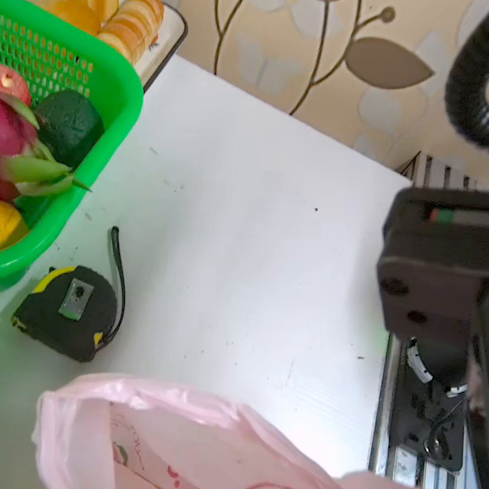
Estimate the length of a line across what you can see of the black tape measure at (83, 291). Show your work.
Actual size: about 6.8 cm
Edges: (59, 269), (120, 327)
Size in the image = sqrt((120 - 59)^2 + (327 - 269)^2) = 84 px
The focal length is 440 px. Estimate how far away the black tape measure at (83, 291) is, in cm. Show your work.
Depth = focal length * actual size / size in the image = 440 * 6.8 / 84 = 35.6 cm
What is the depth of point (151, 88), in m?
0.552
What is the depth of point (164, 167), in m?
0.497
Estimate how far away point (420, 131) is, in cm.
61.8
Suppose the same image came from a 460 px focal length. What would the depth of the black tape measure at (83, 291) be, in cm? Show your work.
Depth = focal length * actual size / size in the image = 460 * 6.8 / 84 = 37.2 cm
